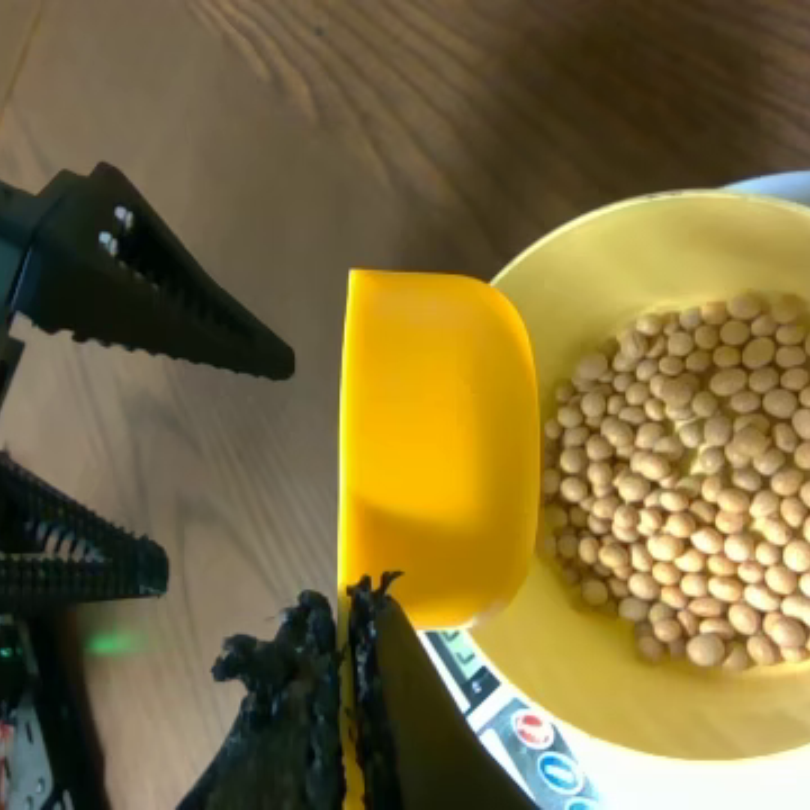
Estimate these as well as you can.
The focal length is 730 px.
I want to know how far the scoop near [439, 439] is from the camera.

about 0.113 m

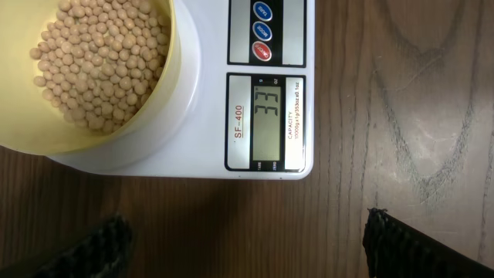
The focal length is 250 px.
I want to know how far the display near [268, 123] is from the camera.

about 0.175 m

